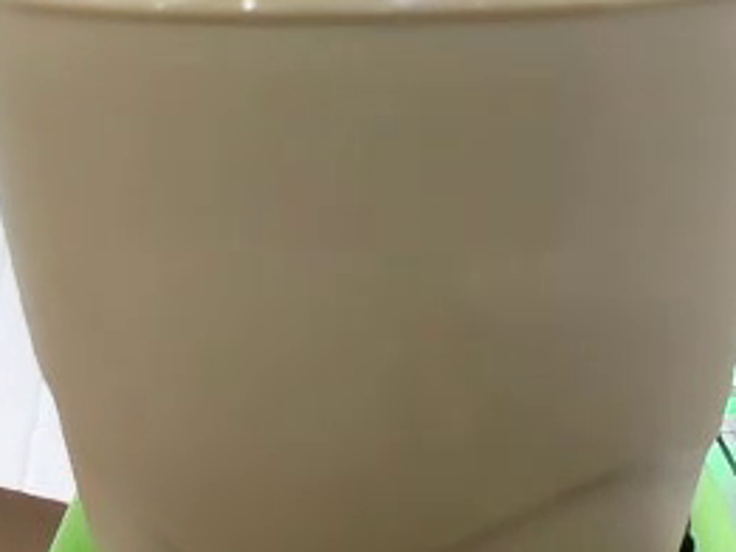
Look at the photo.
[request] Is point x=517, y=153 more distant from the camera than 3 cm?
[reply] Yes
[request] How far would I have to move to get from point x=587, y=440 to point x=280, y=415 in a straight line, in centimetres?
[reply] Looks like 2.6 cm.
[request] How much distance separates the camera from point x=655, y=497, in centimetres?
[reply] Estimated at 9.5 cm.
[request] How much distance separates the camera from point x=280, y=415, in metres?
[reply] About 0.079 m from the camera.
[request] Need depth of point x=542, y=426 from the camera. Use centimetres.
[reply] Looks like 8.1 cm.
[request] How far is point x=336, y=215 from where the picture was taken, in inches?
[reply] 2.7 in or so.
